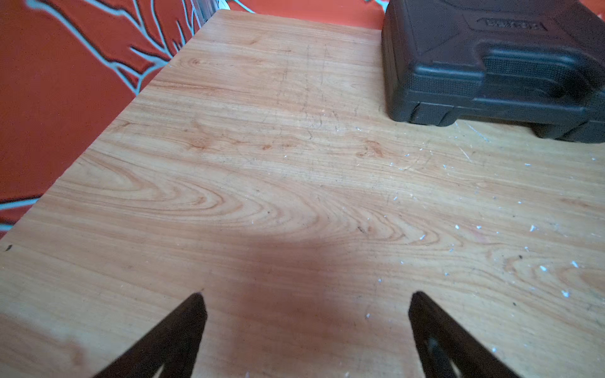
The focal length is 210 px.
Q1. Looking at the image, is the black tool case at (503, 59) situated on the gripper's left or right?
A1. Right

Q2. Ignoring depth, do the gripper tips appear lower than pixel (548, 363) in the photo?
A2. No

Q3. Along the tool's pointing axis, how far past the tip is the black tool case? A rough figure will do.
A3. About 175 millimetres

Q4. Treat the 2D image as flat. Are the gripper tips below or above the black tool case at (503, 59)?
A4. Below

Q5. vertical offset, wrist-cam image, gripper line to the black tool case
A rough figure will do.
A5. 95 millimetres up

